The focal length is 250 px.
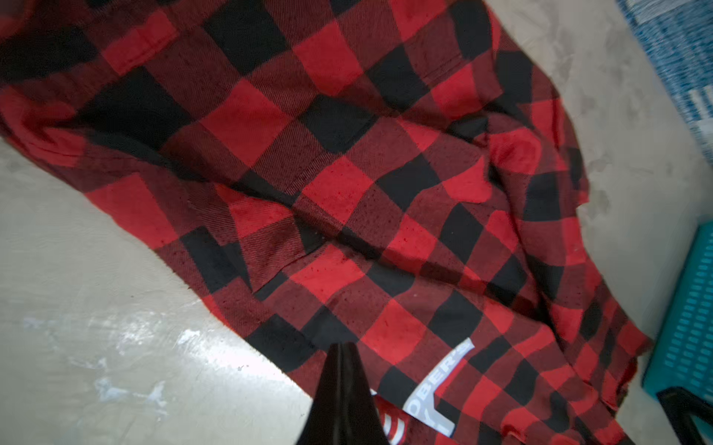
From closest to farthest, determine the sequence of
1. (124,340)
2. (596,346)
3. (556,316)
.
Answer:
1. (124,340)
2. (556,316)
3. (596,346)

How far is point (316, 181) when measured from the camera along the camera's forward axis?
17.3cm

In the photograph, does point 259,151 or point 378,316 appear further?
point 378,316

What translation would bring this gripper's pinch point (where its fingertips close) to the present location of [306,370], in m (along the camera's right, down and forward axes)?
(-0.025, 0.053, 0.083)

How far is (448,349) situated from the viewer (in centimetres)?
20.4

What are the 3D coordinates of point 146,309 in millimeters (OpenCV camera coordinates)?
(-122, 55, 154)

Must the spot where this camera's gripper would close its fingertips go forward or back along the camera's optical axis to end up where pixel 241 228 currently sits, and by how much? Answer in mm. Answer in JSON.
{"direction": "forward", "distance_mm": 54}

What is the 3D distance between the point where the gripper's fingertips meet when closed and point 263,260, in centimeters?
8.7

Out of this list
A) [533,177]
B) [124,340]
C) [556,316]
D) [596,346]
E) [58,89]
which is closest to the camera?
[58,89]

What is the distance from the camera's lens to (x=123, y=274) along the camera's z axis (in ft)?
0.49

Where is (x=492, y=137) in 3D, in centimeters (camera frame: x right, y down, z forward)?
(12.4, -6.1, 20.6)

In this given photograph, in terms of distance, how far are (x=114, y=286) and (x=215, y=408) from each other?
0.10 m

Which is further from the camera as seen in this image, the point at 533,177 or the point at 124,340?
the point at 533,177

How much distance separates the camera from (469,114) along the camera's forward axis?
210mm

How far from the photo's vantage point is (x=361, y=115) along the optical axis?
168 mm

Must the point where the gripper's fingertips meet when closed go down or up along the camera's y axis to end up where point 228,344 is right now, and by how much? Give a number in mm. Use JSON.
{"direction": "down", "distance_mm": 34}

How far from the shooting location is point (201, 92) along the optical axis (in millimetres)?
146

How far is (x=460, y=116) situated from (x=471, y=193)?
0.200ft

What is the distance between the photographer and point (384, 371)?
0.19 metres

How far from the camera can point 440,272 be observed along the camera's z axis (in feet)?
0.73

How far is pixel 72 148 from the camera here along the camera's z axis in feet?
0.37

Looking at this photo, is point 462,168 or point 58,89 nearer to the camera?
point 58,89

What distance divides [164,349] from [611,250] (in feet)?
1.62

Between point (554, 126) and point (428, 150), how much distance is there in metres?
0.14

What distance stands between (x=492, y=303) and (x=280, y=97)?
233mm

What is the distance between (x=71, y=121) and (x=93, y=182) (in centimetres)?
3.6

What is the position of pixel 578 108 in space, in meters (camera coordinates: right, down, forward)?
(0.265, -0.112, 0.278)
